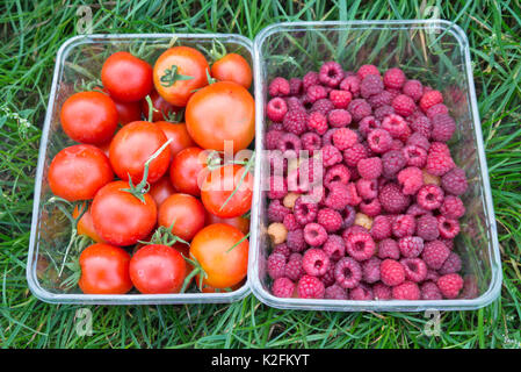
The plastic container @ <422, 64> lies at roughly 57.6 cm from the camera.
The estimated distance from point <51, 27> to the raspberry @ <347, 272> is 33.8 cm.
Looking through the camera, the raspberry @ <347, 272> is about 50.7 cm away.
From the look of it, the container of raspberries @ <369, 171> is 51.7 cm from the camera.
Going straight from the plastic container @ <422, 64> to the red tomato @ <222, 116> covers 18.2 cm.
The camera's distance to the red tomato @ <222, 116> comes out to 50.6 cm.
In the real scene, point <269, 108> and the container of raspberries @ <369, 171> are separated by 9.4 cm, point to point.
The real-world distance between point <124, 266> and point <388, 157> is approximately 20.7 cm.
